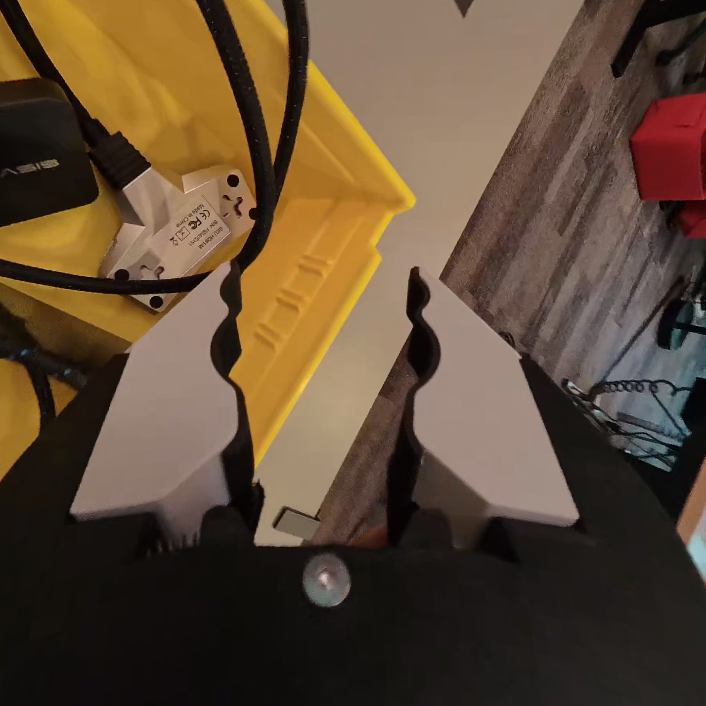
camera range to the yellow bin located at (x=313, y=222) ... 227 mm
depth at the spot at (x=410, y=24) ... 275 mm
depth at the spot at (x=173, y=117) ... 201 mm
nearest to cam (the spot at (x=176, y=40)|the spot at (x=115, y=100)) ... the spot at (x=176, y=40)
